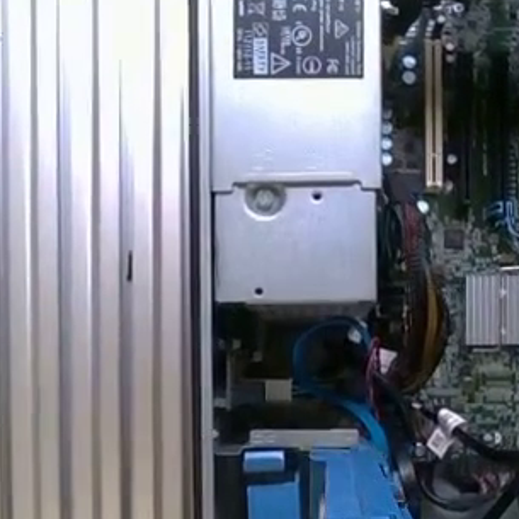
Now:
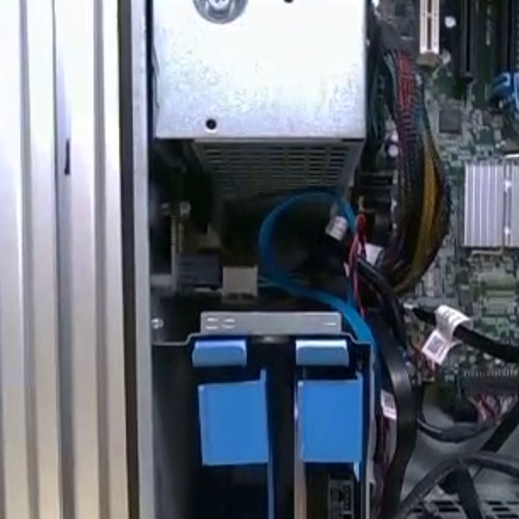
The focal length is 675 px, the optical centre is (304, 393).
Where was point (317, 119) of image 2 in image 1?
[339, 286]
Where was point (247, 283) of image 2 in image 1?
[284, 392]
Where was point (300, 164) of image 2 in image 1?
[326, 308]
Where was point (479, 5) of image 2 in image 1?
[476, 143]
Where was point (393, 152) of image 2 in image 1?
[405, 267]
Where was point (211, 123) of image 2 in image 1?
[259, 290]
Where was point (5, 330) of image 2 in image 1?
[77, 414]
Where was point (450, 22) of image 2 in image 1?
[451, 160]
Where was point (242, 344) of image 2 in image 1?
[281, 455]
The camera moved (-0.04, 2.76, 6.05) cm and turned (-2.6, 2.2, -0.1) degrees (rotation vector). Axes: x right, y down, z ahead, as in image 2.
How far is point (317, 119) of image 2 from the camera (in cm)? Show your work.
Same point in image 1: (339, 286)
Lens distortion: small
With the camera's turn undone = (339, 286) rotated by (2.6, -2.2, 0.1) degrees = (313, 255)
Shift in y = 255 - 119 = 136 px
Pixels from centre = 255 - 393 = -138 px
Depth = (focal length · move down - pixels from centre · move ahead) / shift = (675 · 2.76 - (-138) · 6.05) / 136 = (1863 - (-834.9)) / 136 = 2697.9 / 136 = 19.8 cm
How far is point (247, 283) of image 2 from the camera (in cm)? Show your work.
Same point in image 1: (284, 392)
Lens distortion: small
With the camera's turn undone = (284, 392) rotated by (2.6, -2.2, 0.1) degrees = (258, 361)
Shift in y = 361 - 283 = 78 px
Pixels from centre = 361 - 393 = -32 px
Depth = (focal length · move down - pixels from centre · move ahead) / shift = (675 · 2.76 - (-32) · 6.05) / 78 = (1863 - (-193.6)) / 78 = 2056.6 / 78 = 26.4 cm
